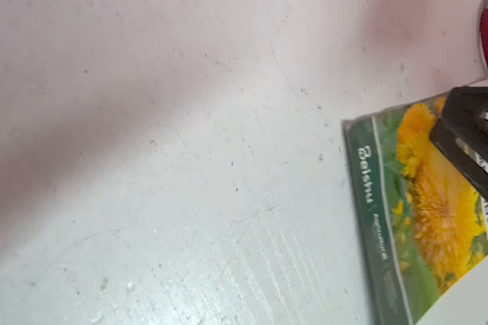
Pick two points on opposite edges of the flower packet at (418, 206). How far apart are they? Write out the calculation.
Physical span ~ 11.5 cm
Edge pixels: (396, 107), (439, 297)
Span in the image = sqrt((439 - 396)**2 + (297 - 107)**2) = 195 px
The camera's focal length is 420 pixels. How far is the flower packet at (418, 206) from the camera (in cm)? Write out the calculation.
Depth = focal length * physical span / span in the image = 420 * 11.5 / 195 = 24.8 cm
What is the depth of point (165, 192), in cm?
15.0
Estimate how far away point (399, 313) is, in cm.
23.6
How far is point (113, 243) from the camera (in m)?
0.138
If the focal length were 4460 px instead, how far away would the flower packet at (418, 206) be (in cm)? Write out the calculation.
Depth = focal length * physical span / span in the image = 4460 * 11.5 / 195 = 263.0 cm
